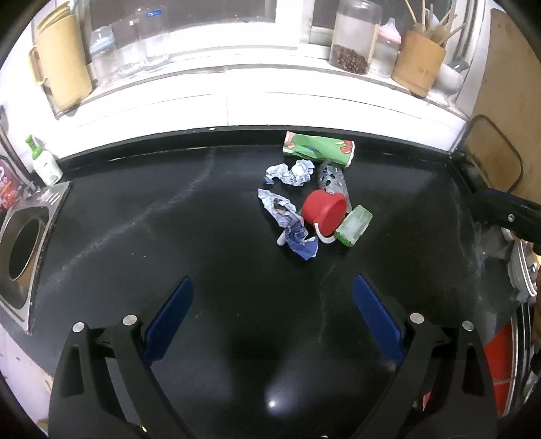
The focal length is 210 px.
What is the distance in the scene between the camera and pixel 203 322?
0.745 ft

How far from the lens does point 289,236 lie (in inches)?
10.69

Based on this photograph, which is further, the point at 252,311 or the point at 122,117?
the point at 122,117

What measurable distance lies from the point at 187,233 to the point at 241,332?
6.42 inches

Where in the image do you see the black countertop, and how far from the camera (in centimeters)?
(169, 236), 28.9 centimeters

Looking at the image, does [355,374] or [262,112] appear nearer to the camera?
[355,374]

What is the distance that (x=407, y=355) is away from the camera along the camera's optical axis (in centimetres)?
4.7

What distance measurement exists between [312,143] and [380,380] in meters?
0.391

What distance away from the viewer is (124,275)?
9.74 inches

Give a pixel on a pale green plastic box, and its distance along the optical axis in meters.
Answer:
[353,226], 0.292 meters

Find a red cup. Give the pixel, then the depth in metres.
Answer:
[325,211], 0.264 metres

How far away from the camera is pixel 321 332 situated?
229mm

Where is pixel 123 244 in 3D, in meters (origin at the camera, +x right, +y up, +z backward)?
(-0.239, -0.041, -0.274)

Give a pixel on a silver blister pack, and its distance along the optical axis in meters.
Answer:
(333, 179), 0.339 meters

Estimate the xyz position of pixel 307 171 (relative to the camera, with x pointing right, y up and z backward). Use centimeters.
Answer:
(6.1, 8.0, -33.9)

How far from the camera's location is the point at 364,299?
95 mm

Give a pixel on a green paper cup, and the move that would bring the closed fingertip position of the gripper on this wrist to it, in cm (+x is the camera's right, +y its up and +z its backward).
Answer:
(318, 149), offset (8.2, 15.7, -21.2)

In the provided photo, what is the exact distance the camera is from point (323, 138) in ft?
1.141

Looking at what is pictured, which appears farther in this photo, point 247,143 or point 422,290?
point 247,143

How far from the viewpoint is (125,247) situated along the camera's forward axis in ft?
0.892

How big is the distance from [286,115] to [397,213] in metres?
0.289

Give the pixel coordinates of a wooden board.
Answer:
(500,111)

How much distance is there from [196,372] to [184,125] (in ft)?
1.417
